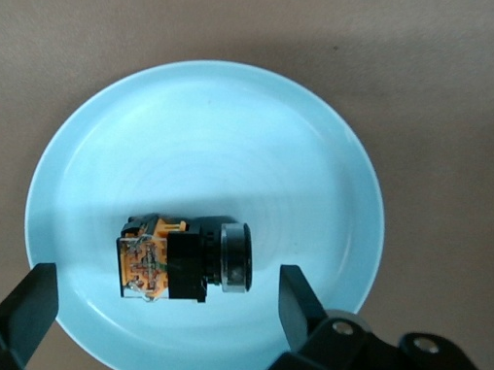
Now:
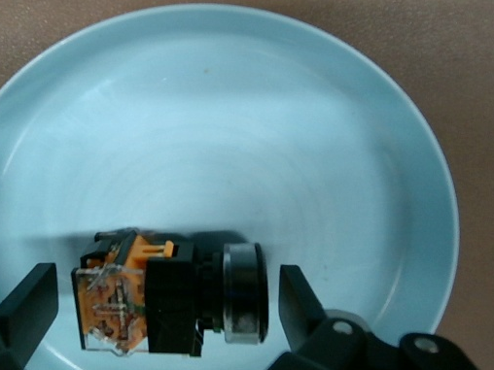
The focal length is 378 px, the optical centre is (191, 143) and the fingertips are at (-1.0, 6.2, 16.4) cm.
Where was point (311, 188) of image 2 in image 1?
[284, 185]
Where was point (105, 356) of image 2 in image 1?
[138, 302]
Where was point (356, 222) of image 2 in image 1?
[316, 210]
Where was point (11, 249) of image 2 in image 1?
[67, 224]
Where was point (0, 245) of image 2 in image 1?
[60, 220]
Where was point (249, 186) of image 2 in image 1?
[239, 183]
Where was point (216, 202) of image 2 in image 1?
[215, 194]
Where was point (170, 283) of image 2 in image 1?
[184, 248]
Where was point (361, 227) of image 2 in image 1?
[320, 214]
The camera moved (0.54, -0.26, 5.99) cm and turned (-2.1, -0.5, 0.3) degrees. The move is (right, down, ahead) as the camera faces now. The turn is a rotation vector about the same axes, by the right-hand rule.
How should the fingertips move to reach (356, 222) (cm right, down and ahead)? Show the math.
In image 1: (316, 210)
Lens distortion: small
Without the rotation = (316, 210) rotated by (2.1, 0.5, -0.3) degrees = (319, 195)
Disparity in x = 319 − 356 = -37 px
Pixels from centre = 319 − 191 = 128 px
Depth = (focal length × move right − pixels from centre × move ahead) / disparity = (378 × 0.54 − 128 × 5.99) / (-37) = (204.12 − 766.72) / (-37) = -562.6 / (-37) = 15.2 cm
Right of the camera = (x − centre x) × depth / focal length = (356 − 191) × 15.2 / 378 = 6.6 cm
Down from the camera = (y − centre y) × depth / focal length = (222 − 143) × 15.2 / 378 = 3.2 cm
From the fingertips = (right, down, depth) − fingertips = (6.6, 3.2, 15.2) − (-1.0, 6.2, 16.4) = (7.6, -3.0, -1.2) cm
Is that point where the fingertips would close? no
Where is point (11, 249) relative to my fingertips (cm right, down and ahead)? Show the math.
In image 1: (67, 224)
Lens distortion: small
Without the rotation = (67, 224) rotated by (2.1, 0.5, -0.3) degrees = (72, 210)
Disparity in x = 72 − 11 = 61 px
Pixels from centre = 72 − 191 = -119 px
Depth = (focal length × move right − pixels from centre × move ahead) / disparity = (378 × 0.54 − (-119) × 5.99) / 61 = (204.12 − (-712.81)) / 61 = 916.93 / 61 = 15.0 cm
Right of the camera = (x − centre x) × depth / focal length = (11 − 191) × 15.0 / 378 = -7.1 cm
Down from the camera = (y − centre y) × depth / focal length = (249 − 143) × 15.0 / 378 = 4.2 cm
From the fingertips = (right, down, depth) − fingertips = (-7.1, 4.2, 15.0) − (-1.0, 6.2, 16.4) = (-6.1, -2.0, -1.4) cm
Is that point where the fingertips would close? no
